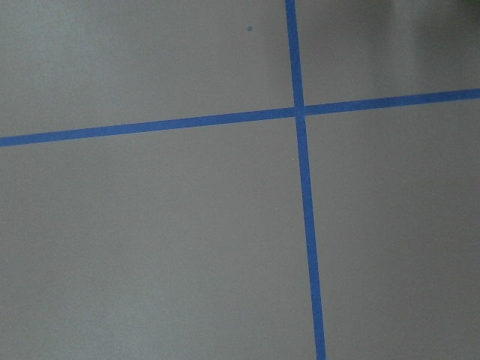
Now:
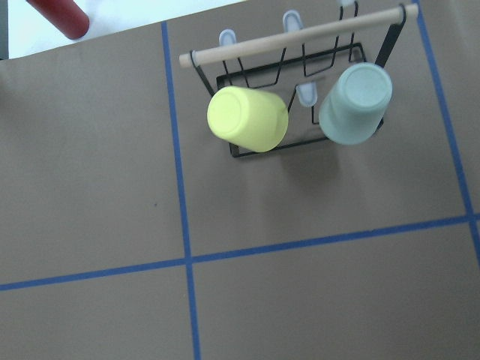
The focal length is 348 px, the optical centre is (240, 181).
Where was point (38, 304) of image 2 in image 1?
[28, 197]
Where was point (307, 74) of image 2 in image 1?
out of view
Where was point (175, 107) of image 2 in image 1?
out of view
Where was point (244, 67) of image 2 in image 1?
out of view
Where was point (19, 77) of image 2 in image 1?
out of view
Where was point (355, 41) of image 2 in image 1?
out of view
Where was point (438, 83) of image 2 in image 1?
out of view
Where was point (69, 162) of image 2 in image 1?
out of view
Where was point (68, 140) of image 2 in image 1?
out of view
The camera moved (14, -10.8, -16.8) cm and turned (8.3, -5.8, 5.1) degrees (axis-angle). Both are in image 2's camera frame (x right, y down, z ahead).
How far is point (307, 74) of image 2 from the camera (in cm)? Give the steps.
Match in image 1: out of view, so can't triangulate
Depth by eye ≈ 52.6 cm
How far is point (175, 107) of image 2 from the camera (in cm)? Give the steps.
Match in image 1: out of view, so can't triangulate
Depth by eye ≈ 56.2 cm
